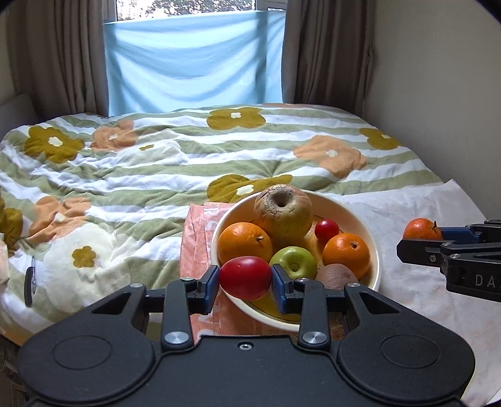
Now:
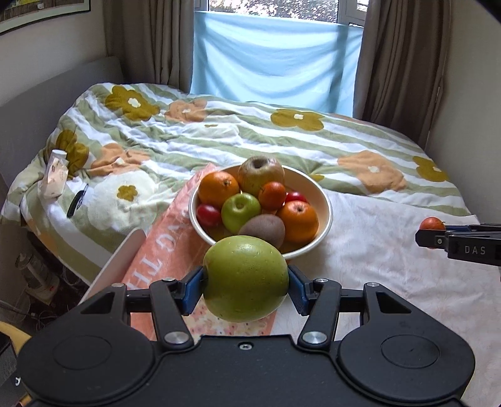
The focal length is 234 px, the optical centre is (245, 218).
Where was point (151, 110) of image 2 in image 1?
[75, 146]
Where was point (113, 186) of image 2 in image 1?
[65, 253]
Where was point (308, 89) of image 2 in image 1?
[233, 83]
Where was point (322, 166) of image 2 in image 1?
[282, 163]
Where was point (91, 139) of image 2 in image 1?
[21, 199]
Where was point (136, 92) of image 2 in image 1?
[55, 128]
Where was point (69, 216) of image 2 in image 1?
[28, 305]
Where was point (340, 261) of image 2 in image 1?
[391, 278]
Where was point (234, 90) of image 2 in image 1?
[155, 101]
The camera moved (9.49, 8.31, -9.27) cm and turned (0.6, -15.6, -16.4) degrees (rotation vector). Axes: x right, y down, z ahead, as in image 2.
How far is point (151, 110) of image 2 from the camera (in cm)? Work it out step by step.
Match in image 1: (75, 146)
Lens distortion: too large to triangulate
Depth ≈ 108.4 cm
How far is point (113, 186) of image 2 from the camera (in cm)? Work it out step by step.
Match in image 1: (65, 253)
Lens distortion: too large to triangulate
Depth ≈ 65.6 cm
